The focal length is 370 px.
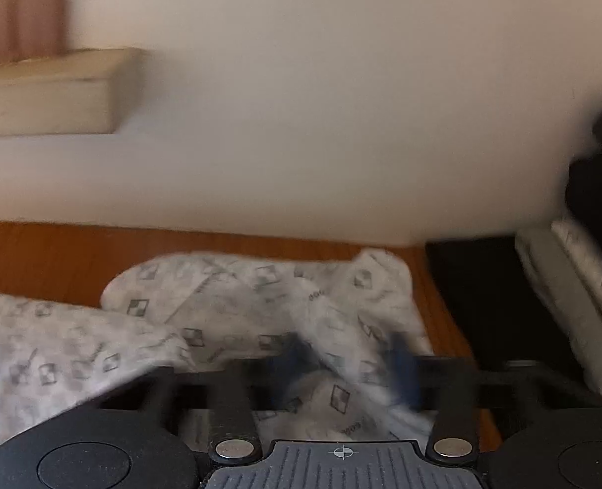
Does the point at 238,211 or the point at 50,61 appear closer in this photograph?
the point at 50,61

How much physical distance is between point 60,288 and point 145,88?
126 millimetres

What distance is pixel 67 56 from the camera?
12.1cm

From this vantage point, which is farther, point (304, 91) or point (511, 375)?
point (304, 91)

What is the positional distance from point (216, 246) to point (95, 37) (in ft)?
0.445

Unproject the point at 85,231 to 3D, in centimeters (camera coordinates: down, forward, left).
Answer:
(-0.9, 21.5, 14.2)

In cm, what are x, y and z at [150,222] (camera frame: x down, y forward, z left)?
(-1.3, 20.0, 8.6)

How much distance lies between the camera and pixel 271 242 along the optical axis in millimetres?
223

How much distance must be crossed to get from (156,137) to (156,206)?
0.141 feet

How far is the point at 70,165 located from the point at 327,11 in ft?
0.477

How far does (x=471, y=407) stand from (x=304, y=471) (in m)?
0.038

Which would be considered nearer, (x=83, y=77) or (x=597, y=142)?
(x=83, y=77)

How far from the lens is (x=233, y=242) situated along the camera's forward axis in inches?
8.68

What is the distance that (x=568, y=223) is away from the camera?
0.210 meters

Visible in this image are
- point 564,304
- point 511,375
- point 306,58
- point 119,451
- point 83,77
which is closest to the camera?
point 119,451

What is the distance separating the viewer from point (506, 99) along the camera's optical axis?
0.155 meters

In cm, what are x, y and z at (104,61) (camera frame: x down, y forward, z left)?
(-7.2, 12.0, 8.0)

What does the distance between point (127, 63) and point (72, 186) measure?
83 mm

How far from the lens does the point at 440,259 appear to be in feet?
0.723

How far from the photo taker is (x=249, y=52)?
5.45 inches

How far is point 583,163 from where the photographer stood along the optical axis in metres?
0.184

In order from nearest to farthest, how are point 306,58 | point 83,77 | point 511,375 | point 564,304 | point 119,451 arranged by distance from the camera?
point 119,451 < point 511,375 < point 83,77 < point 306,58 < point 564,304

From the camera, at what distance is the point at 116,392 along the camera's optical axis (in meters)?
0.074
